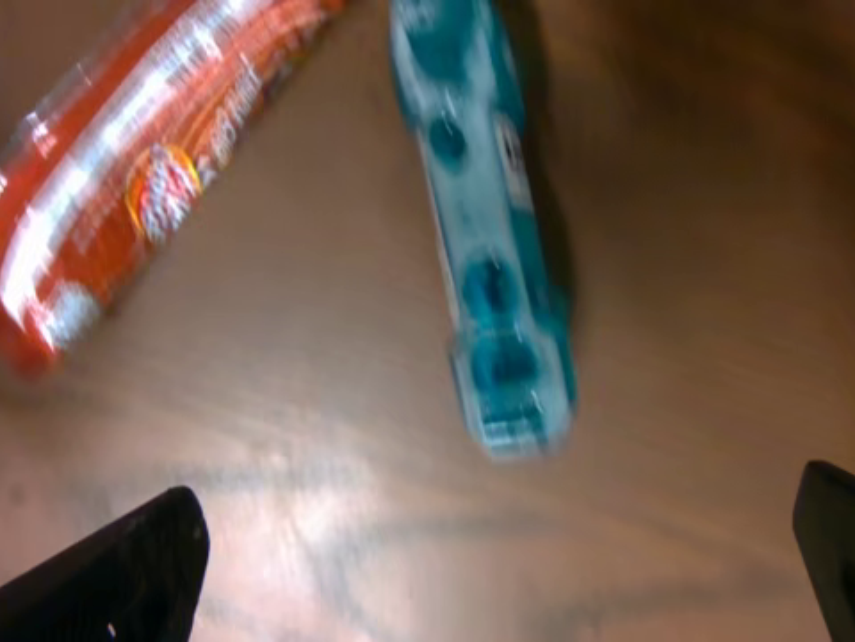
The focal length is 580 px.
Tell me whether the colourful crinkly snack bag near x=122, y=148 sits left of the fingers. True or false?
True
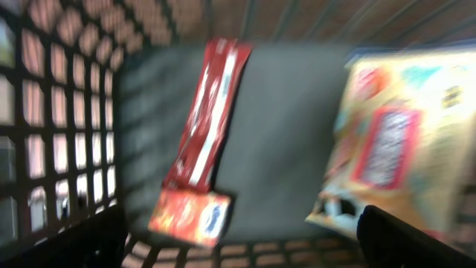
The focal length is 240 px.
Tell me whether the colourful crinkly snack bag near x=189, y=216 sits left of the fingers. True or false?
True
